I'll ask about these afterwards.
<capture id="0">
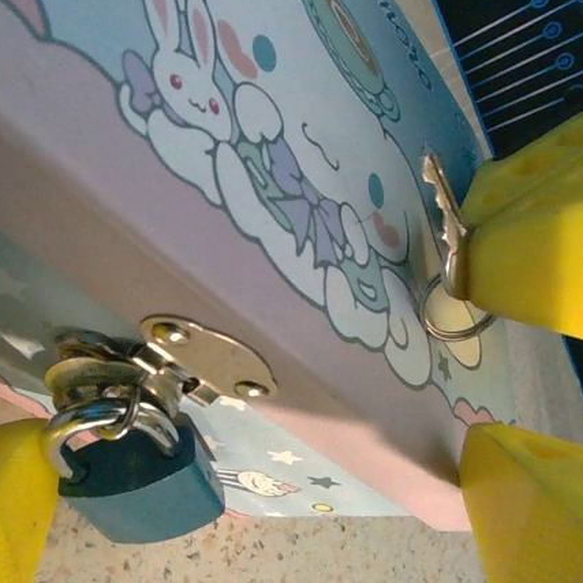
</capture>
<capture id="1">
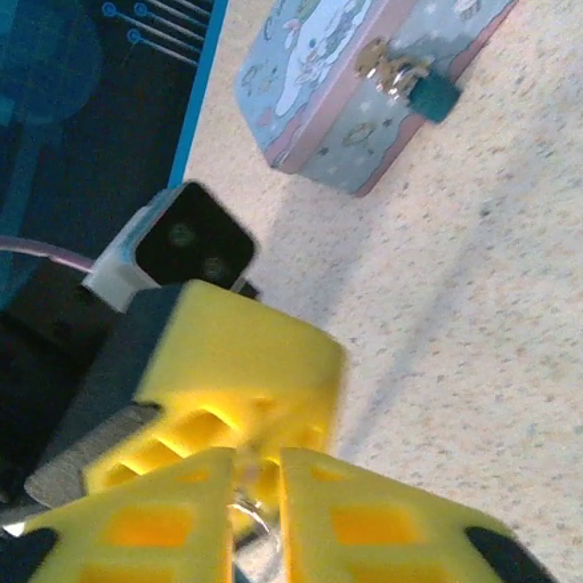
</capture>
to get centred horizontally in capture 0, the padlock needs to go right.
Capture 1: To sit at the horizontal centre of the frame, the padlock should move left.
